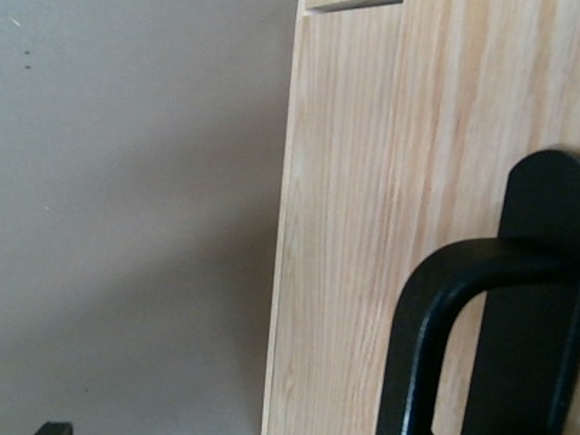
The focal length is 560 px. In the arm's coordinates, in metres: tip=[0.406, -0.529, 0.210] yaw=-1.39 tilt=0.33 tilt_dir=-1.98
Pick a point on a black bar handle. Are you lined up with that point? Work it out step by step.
Black bar handle: at (413, 362)
Going straight down, the gripper lands at: (161, 208)
Error right in the picture ≈ 0.036 m
Error up in the picture ≈ 0.033 m (as if seen from straight overhead; perspective puts the point's pixel below the landing spot)
Picture right, in the arm's axes = (cos(yaw), sin(yaw)) = (cos(-1.39), sin(-1.39)) = (0.180, -0.984)
Picture up, in the arm's axes = (-sin(yaw), cos(yaw)) = (0.984, 0.180)
Move = error right × picture right + error up × picture up = 0.036 × (0.180, -0.984) + 0.033 × (0.984, 0.180) = (0.039, -0.029) m
Goal = tip + move = (0.406, -0.529) + (0.039, -0.029) = (0.445, -0.558) m
Distance to move = √(0.039² + (-0.029)²) = 0.049 m
Lined up (within 0.02 m)? 0.049 ≥ 0.02, so no
